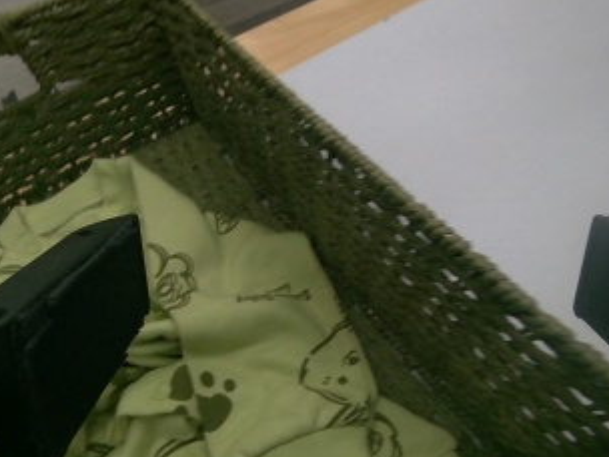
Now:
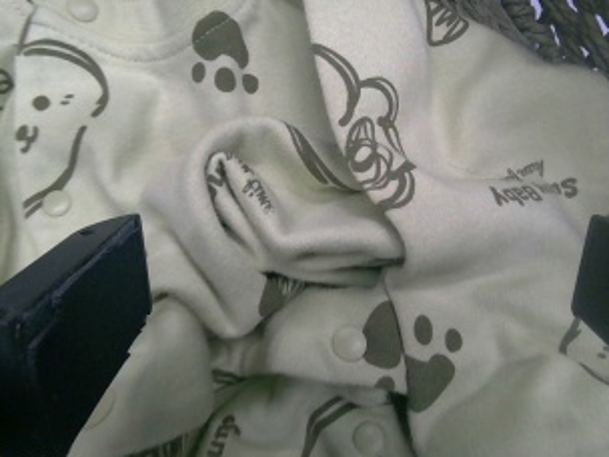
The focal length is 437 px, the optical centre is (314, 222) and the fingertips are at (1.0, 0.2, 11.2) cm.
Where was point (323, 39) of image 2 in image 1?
[151, 240]
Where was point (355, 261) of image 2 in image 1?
[162, 347]
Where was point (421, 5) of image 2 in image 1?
[212, 216]
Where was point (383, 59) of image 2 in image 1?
[183, 244]
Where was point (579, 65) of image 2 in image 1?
[294, 230]
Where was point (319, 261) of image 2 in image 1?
[142, 348]
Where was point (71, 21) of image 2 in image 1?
[24, 255]
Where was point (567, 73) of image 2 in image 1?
[284, 235]
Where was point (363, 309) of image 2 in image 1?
[170, 372]
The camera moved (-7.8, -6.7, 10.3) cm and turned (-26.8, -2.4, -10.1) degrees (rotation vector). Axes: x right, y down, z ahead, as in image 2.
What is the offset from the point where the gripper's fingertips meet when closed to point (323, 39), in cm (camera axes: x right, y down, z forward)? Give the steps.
Match in image 1: (151, 240)
Lens distortion: small
Without the rotation = (151, 240) rotated by (26.8, 2.4, 10.1) degrees = (173, -6)
Parallax in x = 173 − 323 = -150 px
Pixels from centre = 173 − 314 = -141 px
Depth = (focal length × move right − pixels from centre × move ahead) ÷ parallax = (437 × (-7.8) − (-141) × 10.3) ÷ (-150) = (-3408.6 − (-1452.3)) ÷ (-150) = -1956.3 ÷ (-150) = 13.0 cm
Right of the camera = (x − centre x) × depth ÷ focal length = (323 − 314) × 13.0 ÷ 437 = 0.3 cm
Down from the camera = (y − centre y) × depth ÷ focal length = (39 − 222) × 13.0 ÷ 437 = -5.4 cm
From the fingertips = (right, down, depth) − fingertips = (0.3, -5.4, 13.0) − (1.0, 0.2, 11.2) = (-0.7, -5.6, 1.8) cm
Between the fingers? no
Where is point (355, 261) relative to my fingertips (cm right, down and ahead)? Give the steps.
Match in image 1: (162, 347)
Lens distortion: small
Without the rotation = (162, 347) rotated by (26.8, 2.4, 10.1) degrees = (183, 113)
Parallax in x = 183 − 355 = -172 px
Pixels from centre = 183 − 314 = -131 px
Depth = (focal length × move right − pixels from centre × move ahead) ÷ parallax = (437 × (-7.8) − (-131) × 10.3) ÷ (-172) = (-3408.6 − (-1349.3)) ÷ (-172) = -2059.3 ÷ (-172) = 12.0 cm
Right of the camera = (x − centre x) × depth ÷ focal length = (355 − 314) × 12.0 ÷ 437 = 1.1 cm
Down from the camera = (y − centre y) × depth ÷ focal length = (261 − 222) × 12.0 ÷ 437 = 1.1 cm
From the fingertips = (right, down, depth) − fingertips = (1.1, 1.1, 12.0) − (1.0, 0.2, 11.2) = (0.1, 0.9, 0.8) cm
Between the fingers? maybe
